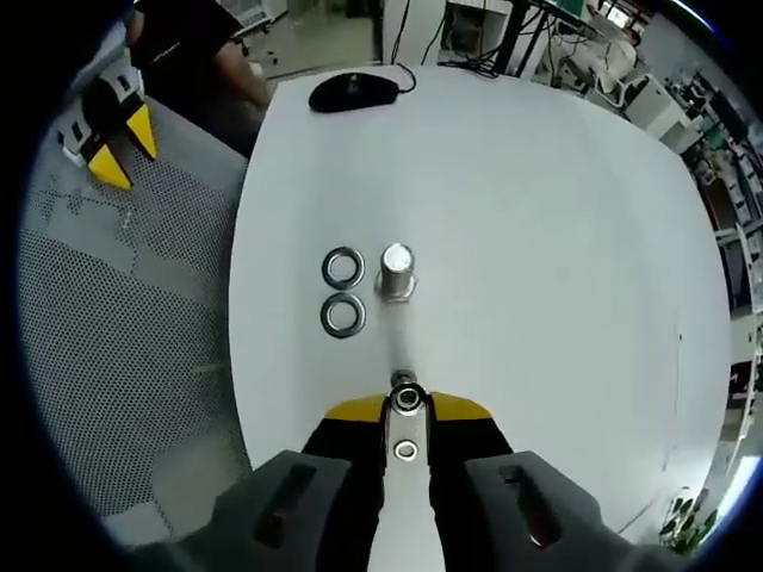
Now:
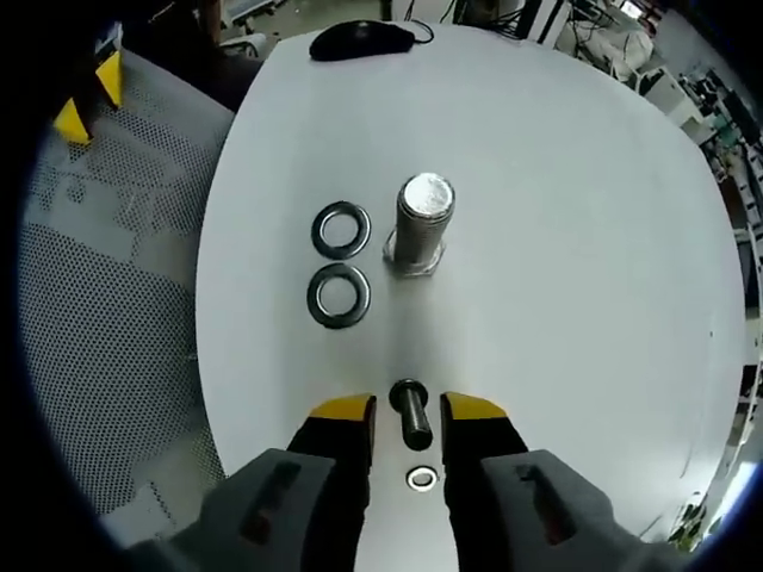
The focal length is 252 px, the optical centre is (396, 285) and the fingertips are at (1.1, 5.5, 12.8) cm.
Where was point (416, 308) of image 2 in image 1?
[400, 323]
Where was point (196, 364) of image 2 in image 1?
[229, 371]
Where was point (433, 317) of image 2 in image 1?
[416, 328]
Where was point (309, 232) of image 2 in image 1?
[320, 270]
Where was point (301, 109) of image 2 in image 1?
[305, 163]
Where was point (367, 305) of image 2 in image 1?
[364, 321]
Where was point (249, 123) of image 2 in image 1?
[262, 174]
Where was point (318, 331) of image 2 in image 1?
[329, 341]
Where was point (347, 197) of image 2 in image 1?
[347, 242]
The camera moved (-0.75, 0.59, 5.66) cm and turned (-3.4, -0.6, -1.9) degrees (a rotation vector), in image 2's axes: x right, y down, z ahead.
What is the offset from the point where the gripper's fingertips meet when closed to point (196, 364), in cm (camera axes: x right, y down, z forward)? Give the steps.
Same point in image 1: (229, 371)
Lens distortion: too large to triangulate
Depth by eye: about 15.3 cm
Right of the camera: about -16.7 cm
Down from the camera: about 6.5 cm
Offset = (right, down, depth) - fingertips = (-16.7, 6.5, 15.3) - (1.1, 5.5, 12.8) = (-17.8, 1.0, 2.5) cm
If I closed now, would that point be between the fingertips? no
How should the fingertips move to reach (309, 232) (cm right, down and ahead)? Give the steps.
Same point in image 1: (320, 270)
Lens distortion: too large to triangulate
Depth by eye: about 14.5 cm
Right of the camera: about -5.3 cm
Down from the camera: about -3.2 cm
Offset = (right, down, depth) - fingertips = (-5.3, -3.2, 14.5) - (1.1, 5.5, 12.8) = (-6.4, -8.7, 1.7) cm
If I closed now, would that point be between the fingertips? no
